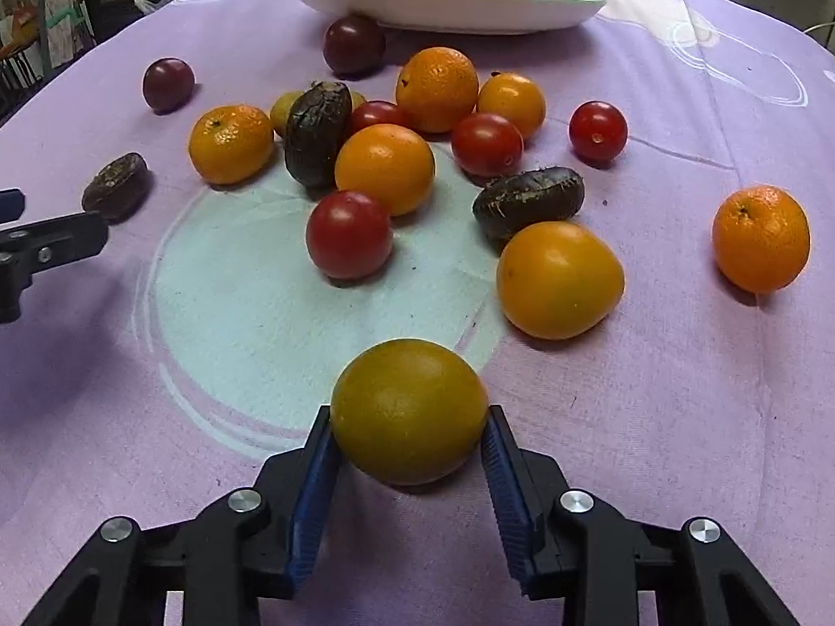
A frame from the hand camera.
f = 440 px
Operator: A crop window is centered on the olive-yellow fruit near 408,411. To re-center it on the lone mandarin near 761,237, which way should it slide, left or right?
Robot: right
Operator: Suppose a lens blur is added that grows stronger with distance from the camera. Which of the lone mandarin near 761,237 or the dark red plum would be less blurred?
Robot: the lone mandarin
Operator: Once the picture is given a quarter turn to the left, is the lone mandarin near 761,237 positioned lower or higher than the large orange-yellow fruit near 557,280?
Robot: higher
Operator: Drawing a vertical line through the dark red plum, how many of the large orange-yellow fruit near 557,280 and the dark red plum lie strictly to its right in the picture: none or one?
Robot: one
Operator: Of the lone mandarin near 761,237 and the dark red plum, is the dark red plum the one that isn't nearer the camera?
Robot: yes
